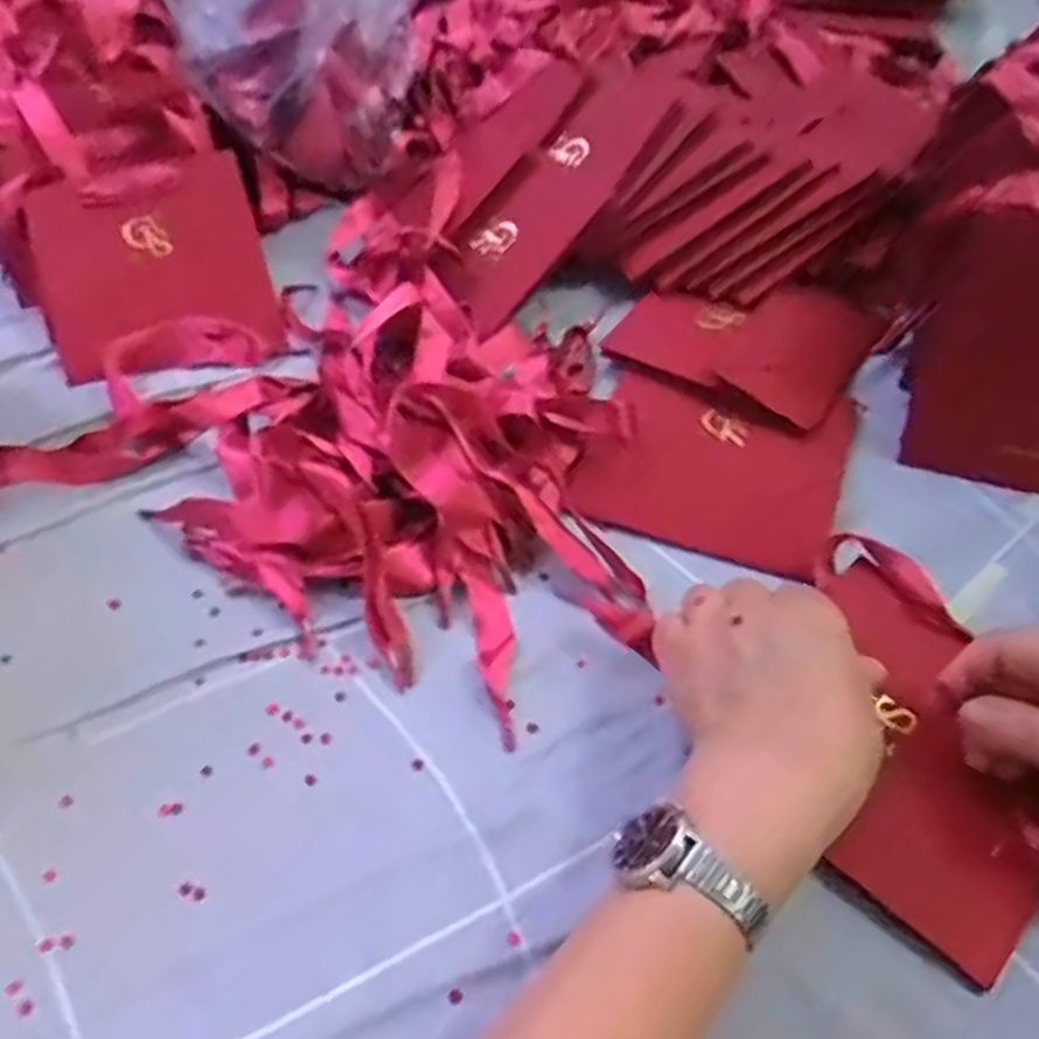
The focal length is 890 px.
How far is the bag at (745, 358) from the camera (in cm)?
56.2
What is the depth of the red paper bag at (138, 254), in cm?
58.8
